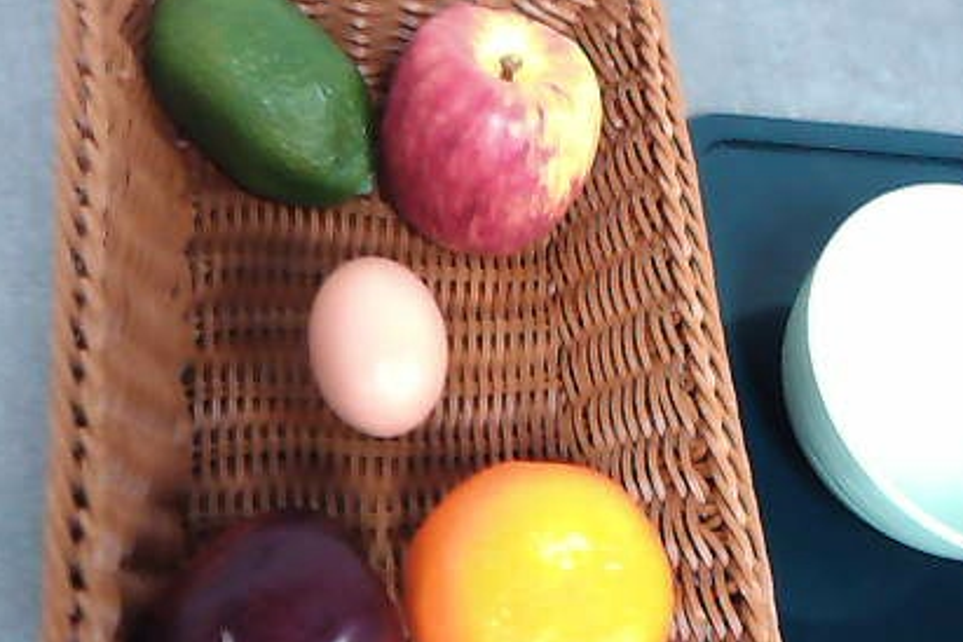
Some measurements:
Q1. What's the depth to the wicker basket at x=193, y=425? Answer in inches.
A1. 13.3

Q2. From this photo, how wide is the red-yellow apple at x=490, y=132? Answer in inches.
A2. 2.6

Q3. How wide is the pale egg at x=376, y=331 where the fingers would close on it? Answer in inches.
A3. 1.6

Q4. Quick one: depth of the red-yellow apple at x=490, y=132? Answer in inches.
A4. 12.6

